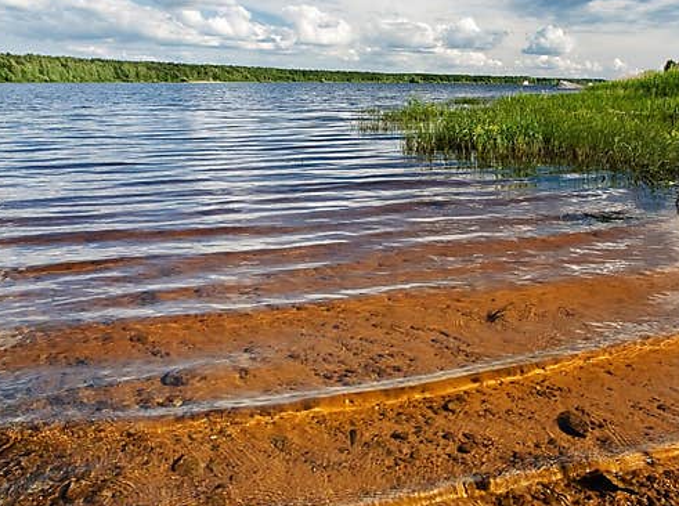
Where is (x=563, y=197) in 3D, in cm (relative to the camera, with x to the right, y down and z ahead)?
(388, -96, 991)

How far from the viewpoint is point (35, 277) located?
6.09 metres

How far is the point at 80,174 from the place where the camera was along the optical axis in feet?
41.3

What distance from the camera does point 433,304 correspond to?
5.02 m

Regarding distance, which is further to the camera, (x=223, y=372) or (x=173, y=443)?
(x=223, y=372)

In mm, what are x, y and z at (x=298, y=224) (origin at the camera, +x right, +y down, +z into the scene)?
(-524, -359, 8214)

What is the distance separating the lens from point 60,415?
11.2 feet

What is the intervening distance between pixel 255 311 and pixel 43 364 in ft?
5.10

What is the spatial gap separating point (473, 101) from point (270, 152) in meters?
21.0

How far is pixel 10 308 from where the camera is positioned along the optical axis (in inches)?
204

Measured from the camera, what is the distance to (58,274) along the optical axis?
6.18 meters

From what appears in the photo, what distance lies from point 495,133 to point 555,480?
511 inches

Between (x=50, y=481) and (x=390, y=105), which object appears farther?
(x=390, y=105)

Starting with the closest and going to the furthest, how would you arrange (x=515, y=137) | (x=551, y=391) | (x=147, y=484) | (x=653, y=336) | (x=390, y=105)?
(x=147, y=484)
(x=551, y=391)
(x=653, y=336)
(x=515, y=137)
(x=390, y=105)

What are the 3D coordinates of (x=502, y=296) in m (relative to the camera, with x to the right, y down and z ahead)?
(1.48, 0.40, 5.17)

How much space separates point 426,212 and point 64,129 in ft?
59.1

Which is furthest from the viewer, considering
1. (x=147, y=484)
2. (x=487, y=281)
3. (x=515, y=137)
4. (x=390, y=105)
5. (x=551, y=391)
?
(x=390, y=105)

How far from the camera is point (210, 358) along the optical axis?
4.09 metres

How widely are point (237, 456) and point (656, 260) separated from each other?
5.13 m

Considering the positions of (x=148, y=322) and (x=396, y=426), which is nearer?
(x=396, y=426)

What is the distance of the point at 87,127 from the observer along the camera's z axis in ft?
77.1

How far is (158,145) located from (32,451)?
15.8 m

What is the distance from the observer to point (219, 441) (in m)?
3.07
